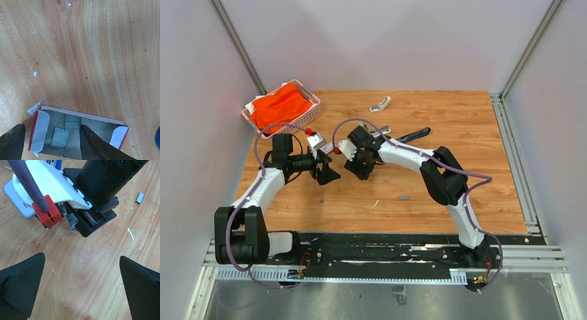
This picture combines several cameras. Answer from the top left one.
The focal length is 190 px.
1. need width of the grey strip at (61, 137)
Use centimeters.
1.2 cm
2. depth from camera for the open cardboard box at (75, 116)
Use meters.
0.143 m
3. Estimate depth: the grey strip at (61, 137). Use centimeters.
15.0 cm
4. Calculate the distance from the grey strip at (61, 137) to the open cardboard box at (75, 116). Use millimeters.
21 mm
